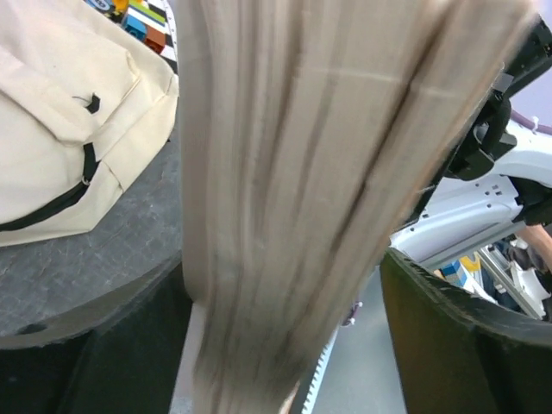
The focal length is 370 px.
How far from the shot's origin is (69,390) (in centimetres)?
6.4

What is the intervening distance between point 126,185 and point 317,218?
0.42m

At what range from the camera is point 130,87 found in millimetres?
492

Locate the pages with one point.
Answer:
(310, 173)

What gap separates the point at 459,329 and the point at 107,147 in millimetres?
433

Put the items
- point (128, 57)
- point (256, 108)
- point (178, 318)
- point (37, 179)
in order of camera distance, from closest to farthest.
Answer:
1. point (256, 108)
2. point (178, 318)
3. point (37, 179)
4. point (128, 57)

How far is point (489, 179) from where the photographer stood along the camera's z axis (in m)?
0.49

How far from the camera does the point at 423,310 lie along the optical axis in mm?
97

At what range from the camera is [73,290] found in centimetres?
37.1

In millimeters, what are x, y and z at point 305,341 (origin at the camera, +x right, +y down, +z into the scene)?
(9, 39, 108)

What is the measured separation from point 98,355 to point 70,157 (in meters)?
0.38

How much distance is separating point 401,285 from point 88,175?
1.203 feet

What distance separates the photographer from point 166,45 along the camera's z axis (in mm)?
673

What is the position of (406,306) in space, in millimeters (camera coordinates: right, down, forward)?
(40, 30, 111)

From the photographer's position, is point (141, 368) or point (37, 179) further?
point (37, 179)

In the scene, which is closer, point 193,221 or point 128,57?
point 193,221

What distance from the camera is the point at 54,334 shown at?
0.07 metres

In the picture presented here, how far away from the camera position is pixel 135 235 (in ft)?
1.47
